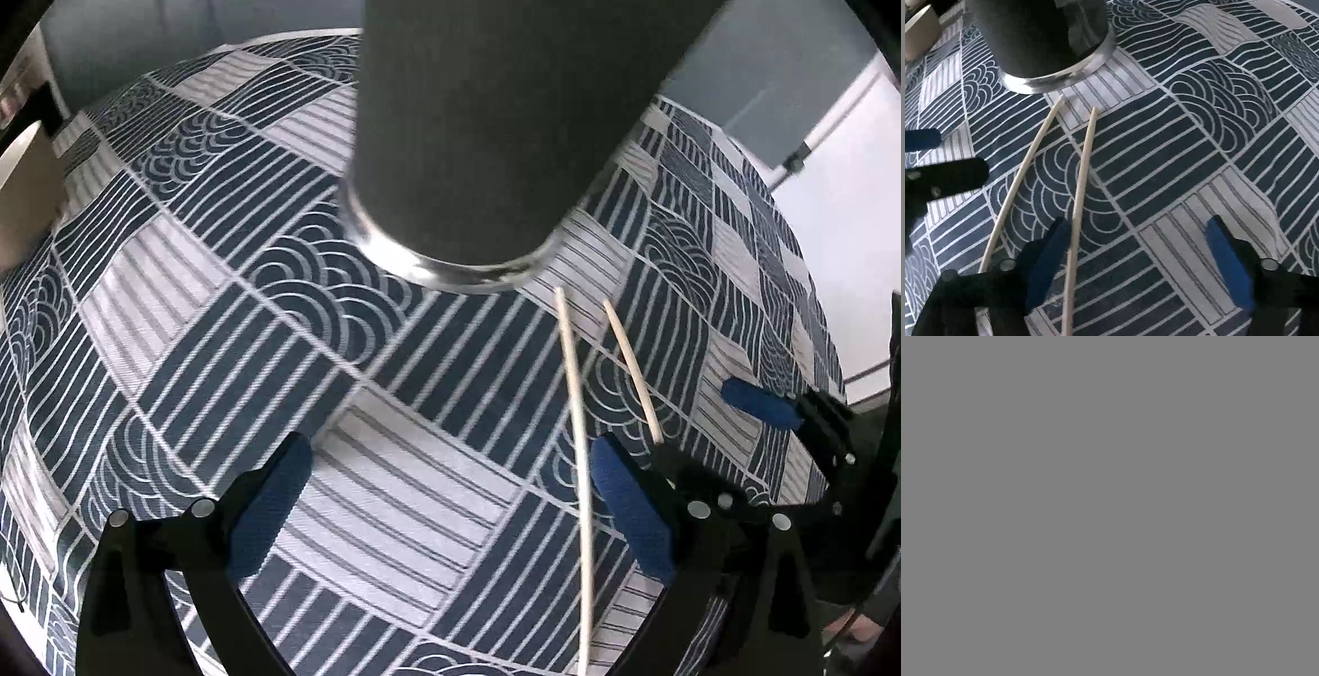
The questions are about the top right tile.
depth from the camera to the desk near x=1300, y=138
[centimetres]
12.7
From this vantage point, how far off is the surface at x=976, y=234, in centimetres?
13.1
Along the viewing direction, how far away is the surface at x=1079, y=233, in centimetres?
12.5
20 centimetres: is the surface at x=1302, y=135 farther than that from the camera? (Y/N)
N
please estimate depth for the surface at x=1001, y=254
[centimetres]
12.4
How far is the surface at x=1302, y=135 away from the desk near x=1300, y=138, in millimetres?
3
